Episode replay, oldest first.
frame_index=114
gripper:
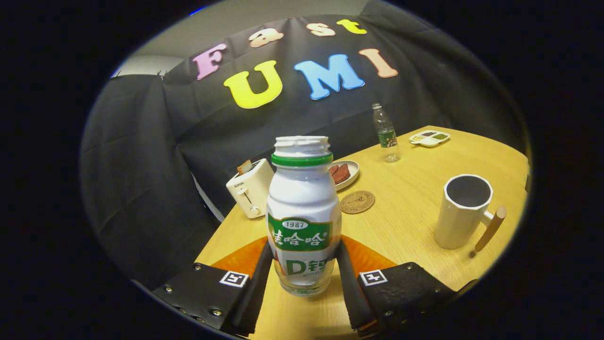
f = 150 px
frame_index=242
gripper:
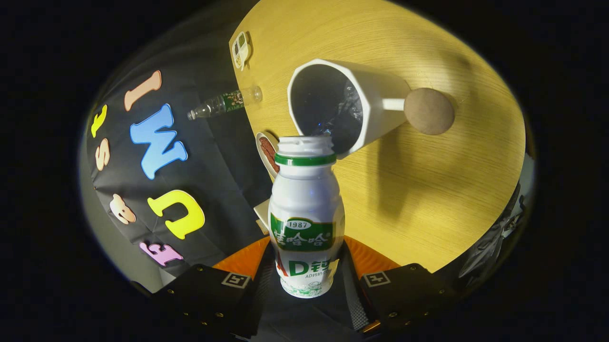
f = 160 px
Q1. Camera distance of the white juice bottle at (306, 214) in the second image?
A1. 0.088m

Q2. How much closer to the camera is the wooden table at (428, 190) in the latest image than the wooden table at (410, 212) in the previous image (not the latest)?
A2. 0.078m

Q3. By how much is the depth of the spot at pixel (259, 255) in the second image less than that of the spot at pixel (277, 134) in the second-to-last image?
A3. 0.625m

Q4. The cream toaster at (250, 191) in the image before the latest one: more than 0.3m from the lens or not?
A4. yep

